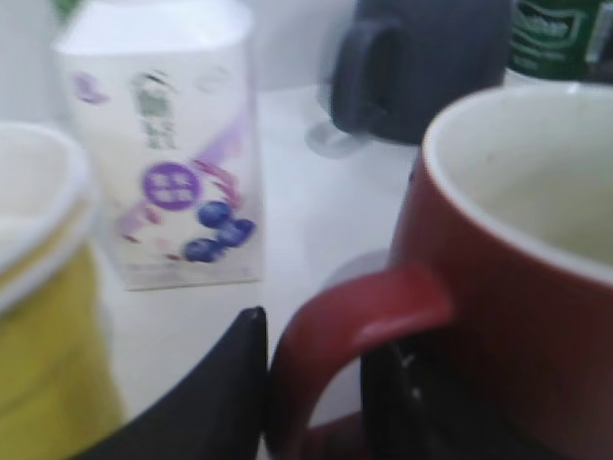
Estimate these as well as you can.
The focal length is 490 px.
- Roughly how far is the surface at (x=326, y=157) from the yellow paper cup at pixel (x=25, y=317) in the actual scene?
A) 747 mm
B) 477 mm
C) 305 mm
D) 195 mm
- D
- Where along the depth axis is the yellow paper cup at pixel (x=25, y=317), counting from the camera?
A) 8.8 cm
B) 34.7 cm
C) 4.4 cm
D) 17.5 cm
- A
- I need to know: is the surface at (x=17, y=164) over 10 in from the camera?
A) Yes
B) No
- B
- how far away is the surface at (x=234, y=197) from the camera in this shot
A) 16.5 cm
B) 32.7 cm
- A
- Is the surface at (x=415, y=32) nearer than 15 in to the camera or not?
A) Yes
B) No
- A
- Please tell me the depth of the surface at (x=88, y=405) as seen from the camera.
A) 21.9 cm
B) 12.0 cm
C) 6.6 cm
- B
